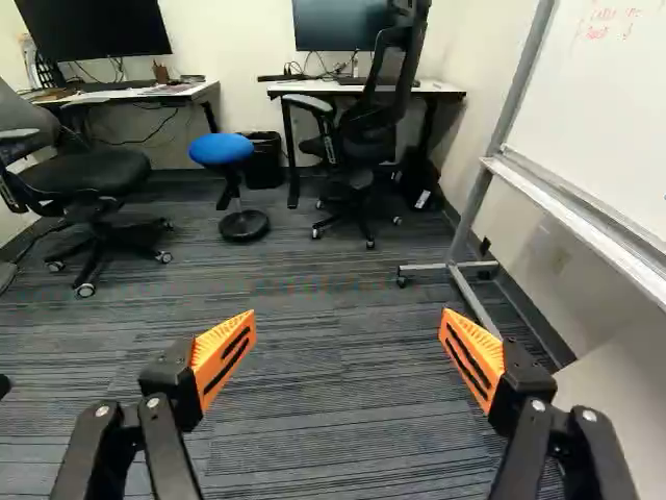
How far is the black bin at (264,160) located from the monitor at (349,26) in m? Leave out the unit.
Answer:
1.06
Please verify whether the lens is less than 4.7 m from the black bin at (264,160). Yes or no?
Answer:
yes
I need the depth offset of the stool at (220,148) relative to the surface at (586,335), please. I need it in m. Leave out the unit.
Answer:
0.35
Find which of the surface at (292,394) and the white desk at (437,92) lies farther from the camera.
Answer:
white desk at (437,92)
Tell me the distance from the viewpoint to the surface at (298,319). I need it in m. Leave out the unit.
Answer:
1.16
dist the white desk at (437,92) to the stool at (220,148) in m? Leave out the unit.
Answer:
1.35
How far is it from the surface at (298,319) over to the surface at (344,241) in m? Leave out the unit.
Answer:
0.65
Give an estimate of the distance between the surface at (292,394) and the surface at (164,72). I need it in m. Leave out the unit.
Answer:
2.21
